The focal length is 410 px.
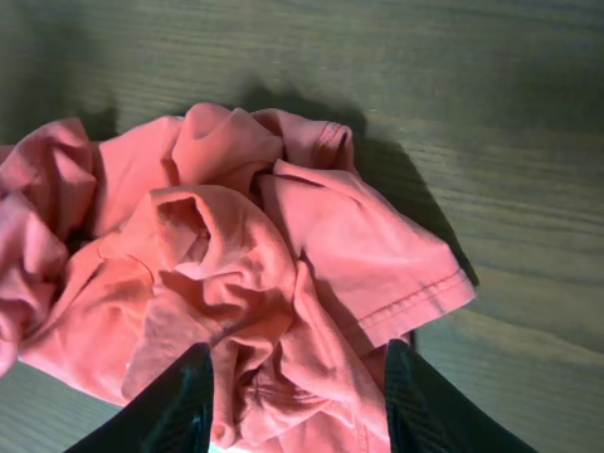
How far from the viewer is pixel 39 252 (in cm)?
25.7

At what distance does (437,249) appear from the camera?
22.1cm

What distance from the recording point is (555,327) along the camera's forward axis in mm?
234

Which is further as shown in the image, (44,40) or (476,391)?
(44,40)

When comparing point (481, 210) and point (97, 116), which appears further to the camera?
point (97, 116)

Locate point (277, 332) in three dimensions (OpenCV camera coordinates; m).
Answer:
(-0.014, 0.059, 0.227)

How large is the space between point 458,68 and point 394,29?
48 millimetres

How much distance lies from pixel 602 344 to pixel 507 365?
51mm

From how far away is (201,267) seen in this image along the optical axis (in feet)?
0.70

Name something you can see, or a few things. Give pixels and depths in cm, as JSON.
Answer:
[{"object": "red T-shirt", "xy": [213, 253], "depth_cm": 20.6}]

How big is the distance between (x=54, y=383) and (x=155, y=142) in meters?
0.20

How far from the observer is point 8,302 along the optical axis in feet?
0.82

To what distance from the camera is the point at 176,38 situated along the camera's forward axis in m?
0.29

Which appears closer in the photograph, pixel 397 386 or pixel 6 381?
pixel 397 386

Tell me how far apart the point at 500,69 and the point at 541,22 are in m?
0.04

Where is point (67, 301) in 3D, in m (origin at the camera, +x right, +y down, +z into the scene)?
(-0.155, 0.050, 0.267)

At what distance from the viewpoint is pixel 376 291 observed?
0.772ft

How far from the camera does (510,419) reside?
9.37 inches
